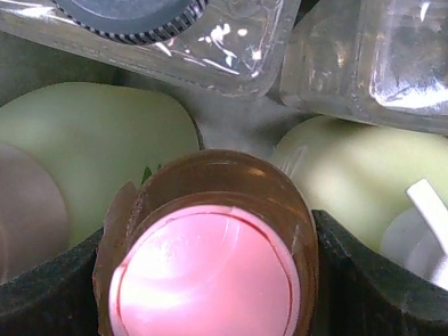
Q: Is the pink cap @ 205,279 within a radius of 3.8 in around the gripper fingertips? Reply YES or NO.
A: YES.
